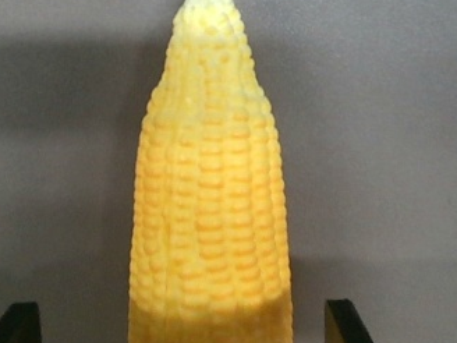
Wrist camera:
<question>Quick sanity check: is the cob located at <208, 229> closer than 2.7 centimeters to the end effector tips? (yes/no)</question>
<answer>No</answer>
